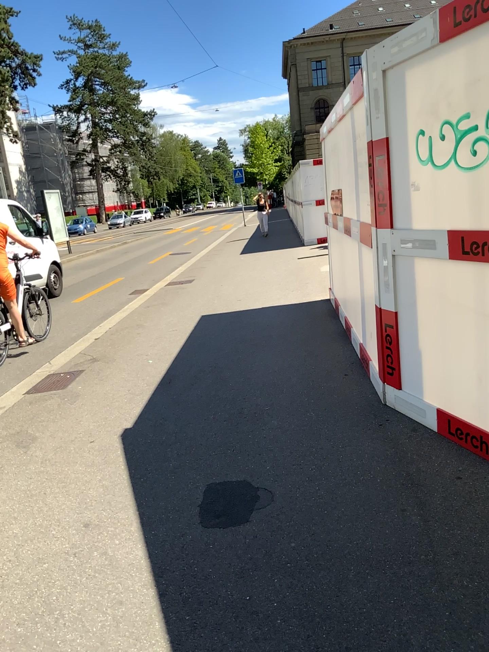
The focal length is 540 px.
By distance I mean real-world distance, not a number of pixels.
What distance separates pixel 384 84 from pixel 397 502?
218cm

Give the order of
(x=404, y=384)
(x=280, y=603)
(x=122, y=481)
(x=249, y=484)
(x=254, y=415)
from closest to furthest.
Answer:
1. (x=280, y=603)
2. (x=249, y=484)
3. (x=122, y=481)
4. (x=404, y=384)
5. (x=254, y=415)

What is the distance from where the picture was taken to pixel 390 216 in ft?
10.2

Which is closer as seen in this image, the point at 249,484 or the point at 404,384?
the point at 249,484

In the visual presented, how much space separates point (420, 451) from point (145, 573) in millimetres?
1529

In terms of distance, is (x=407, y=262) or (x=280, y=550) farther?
(x=407, y=262)

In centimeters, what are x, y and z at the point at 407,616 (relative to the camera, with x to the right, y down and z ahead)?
(54, 97, 180)

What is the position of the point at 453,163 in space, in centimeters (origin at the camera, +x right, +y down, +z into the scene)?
(98, -76, 255)

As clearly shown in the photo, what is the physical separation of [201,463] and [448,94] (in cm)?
225

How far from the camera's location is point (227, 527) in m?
2.40

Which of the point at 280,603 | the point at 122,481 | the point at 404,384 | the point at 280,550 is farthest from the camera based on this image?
the point at 404,384

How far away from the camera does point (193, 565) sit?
2.17 m

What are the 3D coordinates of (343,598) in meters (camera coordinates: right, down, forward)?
(0.35, 0.97, 1.91)

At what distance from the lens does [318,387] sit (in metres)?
3.99

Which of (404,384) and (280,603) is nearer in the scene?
(280,603)

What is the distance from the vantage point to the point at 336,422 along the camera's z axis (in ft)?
11.0

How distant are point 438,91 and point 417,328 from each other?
1228mm

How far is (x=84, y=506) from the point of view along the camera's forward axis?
2.73m

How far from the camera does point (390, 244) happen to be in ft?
10.5

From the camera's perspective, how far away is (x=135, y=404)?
4.61 meters

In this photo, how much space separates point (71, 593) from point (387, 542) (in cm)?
126

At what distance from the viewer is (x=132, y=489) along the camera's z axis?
2834mm

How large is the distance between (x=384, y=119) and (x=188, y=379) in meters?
2.51
